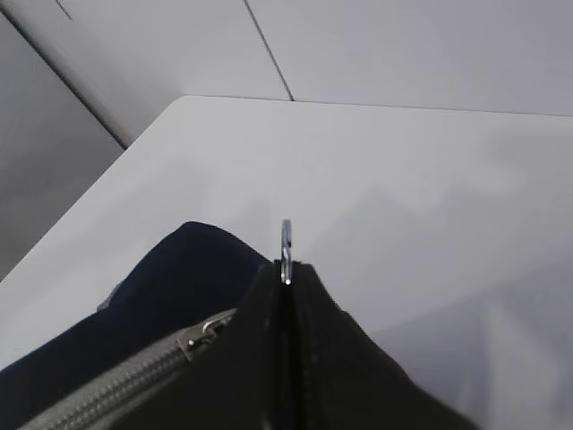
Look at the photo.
estimated depth of the point at 98,242 (cm)	59.0
3D dist the point at 208,55 to the point at 98,242 (cm)	31.1
the point at 197,77-the point at 260,148 closer to camera	point at 260,148
the point at 554,225-the point at 66,200 closer to camera	point at 554,225
the point at 208,55 distance from viewpoint (cm)	65.9
